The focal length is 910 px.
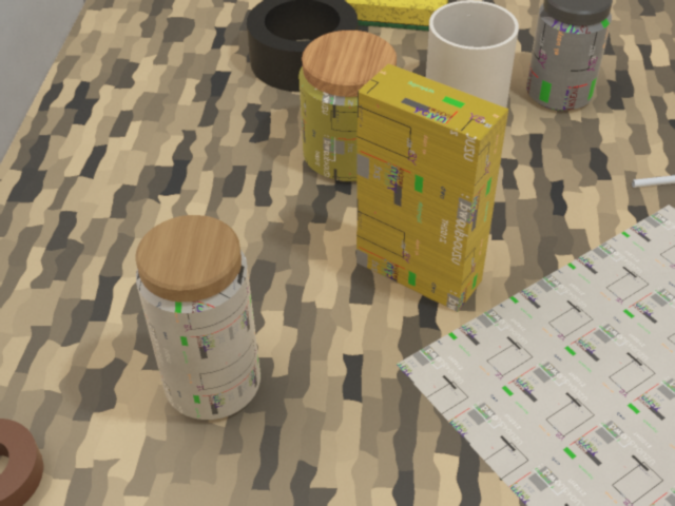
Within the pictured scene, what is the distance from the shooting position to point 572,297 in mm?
716

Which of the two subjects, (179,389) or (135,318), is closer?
(179,389)

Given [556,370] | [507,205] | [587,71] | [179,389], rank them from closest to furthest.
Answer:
[179,389], [556,370], [507,205], [587,71]

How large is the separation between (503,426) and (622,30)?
0.53 meters

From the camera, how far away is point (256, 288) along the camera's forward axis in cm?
72.7

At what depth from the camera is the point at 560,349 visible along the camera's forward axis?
681mm

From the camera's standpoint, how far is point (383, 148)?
64.0 centimetres

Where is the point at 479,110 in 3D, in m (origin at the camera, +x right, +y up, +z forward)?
(0.094, 0.095, 0.603)

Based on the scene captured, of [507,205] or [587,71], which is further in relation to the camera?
[587,71]

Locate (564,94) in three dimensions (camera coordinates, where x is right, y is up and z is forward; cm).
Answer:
(21.5, 15.0, 85.9)

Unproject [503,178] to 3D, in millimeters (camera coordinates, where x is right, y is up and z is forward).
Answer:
(149, 67, 814)

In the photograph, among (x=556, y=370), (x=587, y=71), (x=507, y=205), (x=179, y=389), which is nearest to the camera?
(x=179, y=389)

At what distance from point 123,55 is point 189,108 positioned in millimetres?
121

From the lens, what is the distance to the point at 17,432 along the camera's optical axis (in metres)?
0.61

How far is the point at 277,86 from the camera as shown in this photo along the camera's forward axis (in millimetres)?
909

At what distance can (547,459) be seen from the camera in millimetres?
617

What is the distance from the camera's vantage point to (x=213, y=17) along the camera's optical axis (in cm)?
100.3

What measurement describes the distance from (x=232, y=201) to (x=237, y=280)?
9.53 inches

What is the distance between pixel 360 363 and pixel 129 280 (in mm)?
203

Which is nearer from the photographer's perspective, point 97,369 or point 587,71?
point 97,369

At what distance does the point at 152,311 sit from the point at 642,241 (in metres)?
0.42

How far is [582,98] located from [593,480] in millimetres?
403

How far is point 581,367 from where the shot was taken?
2.195 feet
